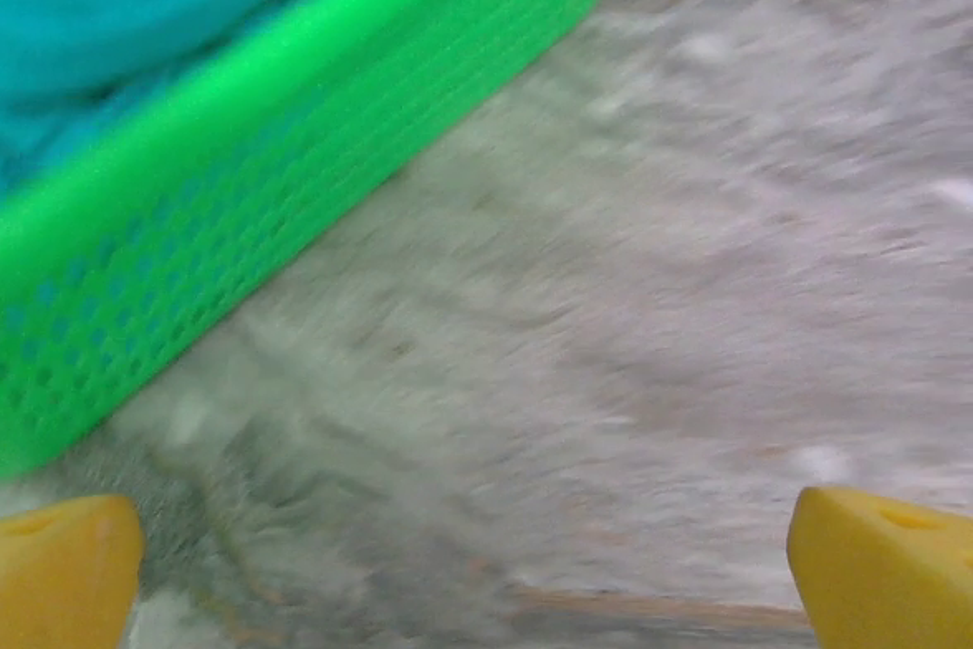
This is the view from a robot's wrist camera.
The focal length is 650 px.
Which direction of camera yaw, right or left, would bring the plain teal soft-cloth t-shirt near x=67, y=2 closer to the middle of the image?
Left.
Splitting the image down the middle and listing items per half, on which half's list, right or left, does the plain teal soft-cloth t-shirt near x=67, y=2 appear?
Left.
